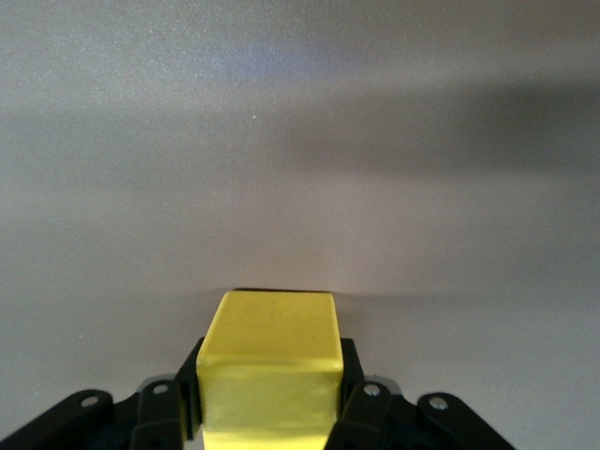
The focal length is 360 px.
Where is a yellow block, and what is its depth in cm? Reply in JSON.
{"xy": [269, 365], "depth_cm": 12.1}
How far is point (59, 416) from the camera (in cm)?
10.1
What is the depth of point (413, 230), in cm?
15.2
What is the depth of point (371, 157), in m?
0.143
